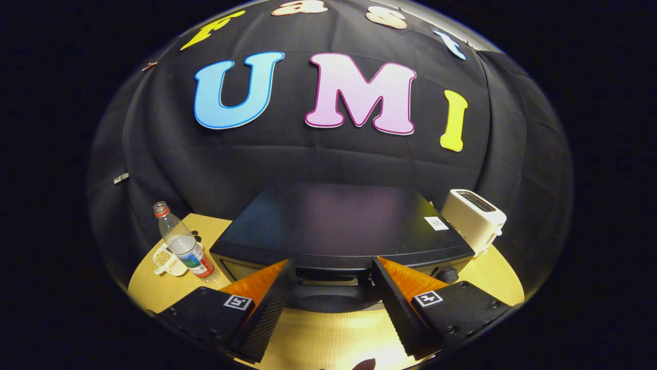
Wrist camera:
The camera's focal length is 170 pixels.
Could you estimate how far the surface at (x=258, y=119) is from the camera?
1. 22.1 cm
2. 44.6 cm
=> 2
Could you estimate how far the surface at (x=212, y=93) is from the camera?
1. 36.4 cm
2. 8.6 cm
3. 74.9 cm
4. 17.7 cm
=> 1
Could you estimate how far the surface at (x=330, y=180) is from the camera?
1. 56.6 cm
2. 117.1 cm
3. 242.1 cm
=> 1
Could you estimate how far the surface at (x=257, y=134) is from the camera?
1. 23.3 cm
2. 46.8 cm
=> 2
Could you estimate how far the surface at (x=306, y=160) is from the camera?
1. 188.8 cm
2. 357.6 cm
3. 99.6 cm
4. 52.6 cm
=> 4
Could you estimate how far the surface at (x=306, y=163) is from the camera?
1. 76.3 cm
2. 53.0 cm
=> 2
